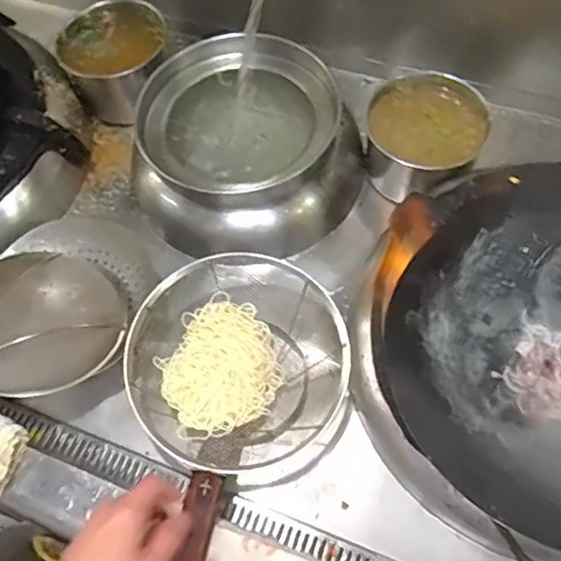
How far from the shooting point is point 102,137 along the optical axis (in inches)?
40.79

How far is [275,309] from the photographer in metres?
0.85

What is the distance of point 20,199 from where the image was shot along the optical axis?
0.92 meters

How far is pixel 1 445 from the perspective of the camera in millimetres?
717

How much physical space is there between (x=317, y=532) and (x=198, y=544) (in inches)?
6.69

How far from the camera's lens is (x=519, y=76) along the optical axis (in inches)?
45.00

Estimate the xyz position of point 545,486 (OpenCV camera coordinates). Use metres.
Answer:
(0.279, 0.217, 0.616)

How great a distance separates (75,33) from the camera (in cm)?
100.9

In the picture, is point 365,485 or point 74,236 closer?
point 365,485

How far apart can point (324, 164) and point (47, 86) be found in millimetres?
468

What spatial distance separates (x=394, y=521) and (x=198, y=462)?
0.864 ft

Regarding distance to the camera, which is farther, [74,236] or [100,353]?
[74,236]

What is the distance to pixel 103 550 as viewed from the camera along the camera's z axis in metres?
0.47

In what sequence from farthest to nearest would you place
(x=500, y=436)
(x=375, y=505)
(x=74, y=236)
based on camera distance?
1. (x=74, y=236)
2. (x=375, y=505)
3. (x=500, y=436)

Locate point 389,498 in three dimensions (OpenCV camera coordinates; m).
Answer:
(0.143, 0.286, 0.766)

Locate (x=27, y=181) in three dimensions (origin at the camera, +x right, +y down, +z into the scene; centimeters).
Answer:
(-39.7, -15.6, 91.7)

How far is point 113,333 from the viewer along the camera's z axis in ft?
2.65

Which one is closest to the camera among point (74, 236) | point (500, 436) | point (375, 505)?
point (500, 436)

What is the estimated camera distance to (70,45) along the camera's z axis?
1008mm

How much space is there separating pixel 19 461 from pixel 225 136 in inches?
20.89

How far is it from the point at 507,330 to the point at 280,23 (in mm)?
819

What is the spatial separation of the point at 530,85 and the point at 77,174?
0.87m

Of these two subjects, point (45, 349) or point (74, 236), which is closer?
point (45, 349)
